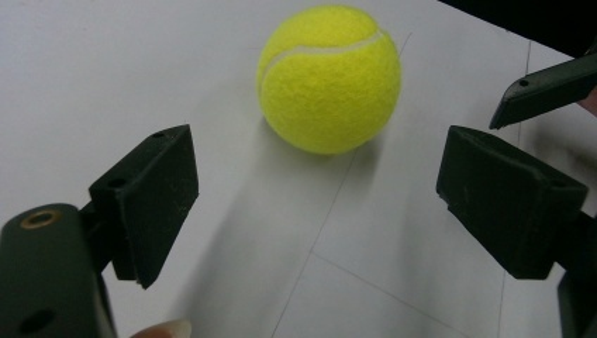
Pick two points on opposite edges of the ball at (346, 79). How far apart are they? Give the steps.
Actual size ≈ 6.2 cm
Opposite edges: (256, 79), (400, 79)
Apparent size = 400 - 256 = 144 px
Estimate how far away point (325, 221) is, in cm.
14.9
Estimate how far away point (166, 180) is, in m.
0.08
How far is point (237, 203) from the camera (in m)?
0.14
